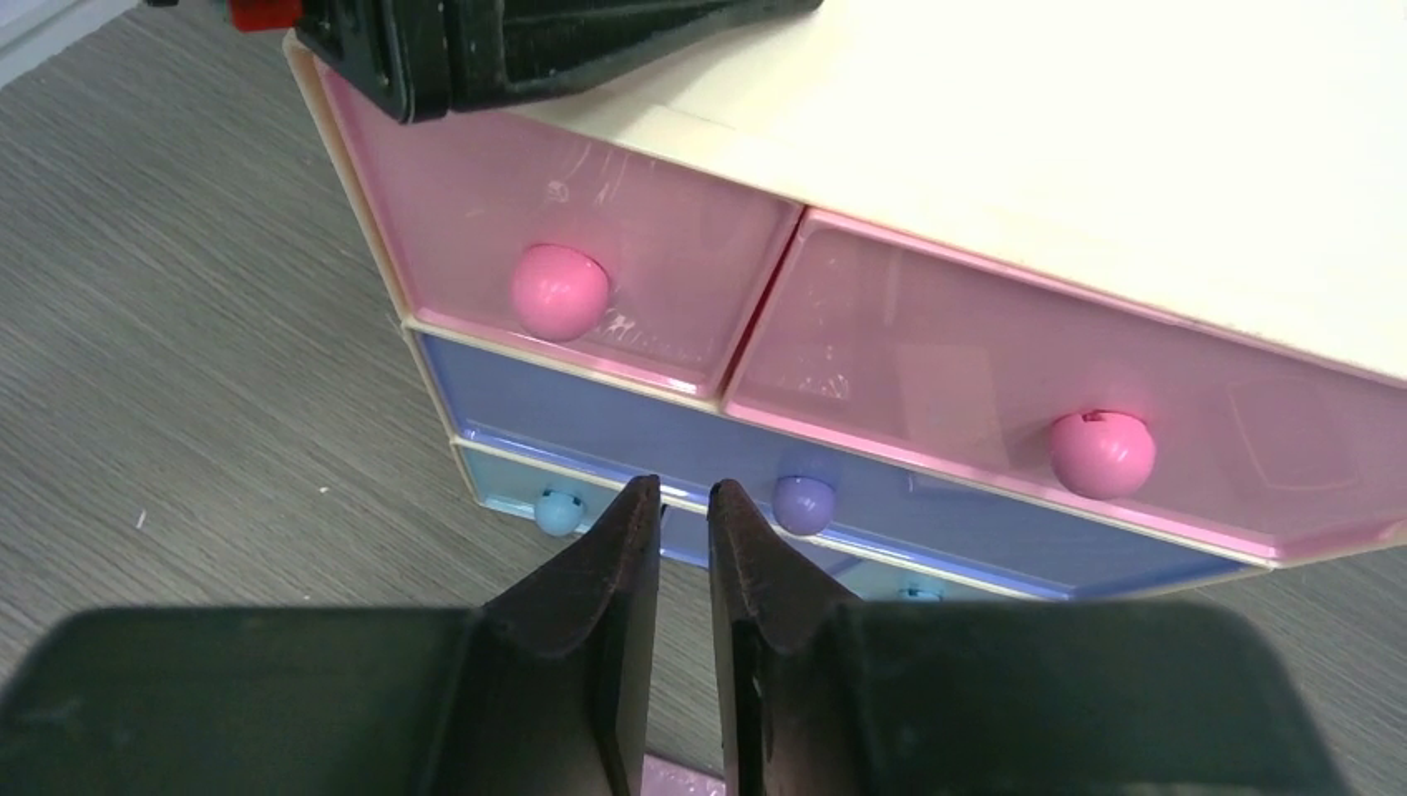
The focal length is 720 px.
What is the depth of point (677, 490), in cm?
23.7
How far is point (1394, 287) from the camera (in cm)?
11.9
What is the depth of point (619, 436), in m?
0.209
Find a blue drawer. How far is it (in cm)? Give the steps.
Location: (974, 534)
Edges: (439, 386), (1161, 588)
Apparent size = sqrt((1161 - 439)^2 + (588 - 386)^2) = 750 px
Real size: about 22.3 cm
Distance from the camera = focal length * real size / apparent size = 720 * 22.3 / 750 = 21.4 cm
